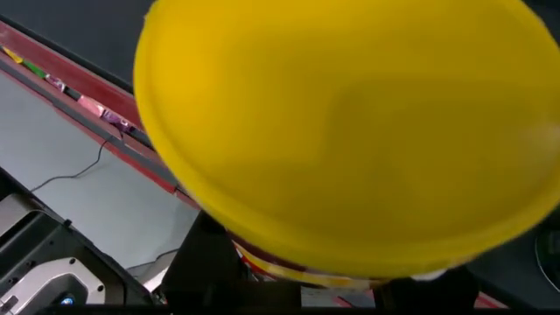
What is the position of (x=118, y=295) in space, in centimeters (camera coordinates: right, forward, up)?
(-20.4, 37.1, -17.6)

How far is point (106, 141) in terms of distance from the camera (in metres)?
1.31

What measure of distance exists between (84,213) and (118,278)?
1.14 metres

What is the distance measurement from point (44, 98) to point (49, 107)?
5.5 centimetres

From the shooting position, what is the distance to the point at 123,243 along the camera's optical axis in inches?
48.42

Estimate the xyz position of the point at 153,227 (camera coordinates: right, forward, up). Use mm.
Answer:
(-527, 1227, -293)

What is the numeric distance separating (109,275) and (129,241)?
0.96 m

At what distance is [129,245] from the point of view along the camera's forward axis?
1.22 meters

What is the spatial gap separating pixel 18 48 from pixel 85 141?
1.18m

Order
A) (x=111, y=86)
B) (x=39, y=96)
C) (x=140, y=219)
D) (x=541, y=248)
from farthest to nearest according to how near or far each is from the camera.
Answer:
(x=39, y=96) → (x=140, y=219) → (x=111, y=86) → (x=541, y=248)

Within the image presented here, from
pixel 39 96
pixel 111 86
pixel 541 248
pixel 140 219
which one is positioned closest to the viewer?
pixel 541 248

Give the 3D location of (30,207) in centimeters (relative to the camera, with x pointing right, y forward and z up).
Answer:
(-35.5, 41.4, -7.0)

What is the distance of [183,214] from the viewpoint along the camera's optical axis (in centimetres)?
120.7

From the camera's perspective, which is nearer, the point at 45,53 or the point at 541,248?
the point at 541,248

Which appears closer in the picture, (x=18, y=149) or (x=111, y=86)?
(x=111, y=86)

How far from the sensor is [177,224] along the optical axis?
3.943 ft

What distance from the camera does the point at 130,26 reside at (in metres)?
0.35

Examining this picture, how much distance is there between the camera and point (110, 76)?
322 mm

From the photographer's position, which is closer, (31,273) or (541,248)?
(541,248)

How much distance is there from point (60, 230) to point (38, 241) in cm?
2.8

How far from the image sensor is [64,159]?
139.6cm

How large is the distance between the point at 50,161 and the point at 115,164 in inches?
13.59

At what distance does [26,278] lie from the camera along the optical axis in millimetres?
363
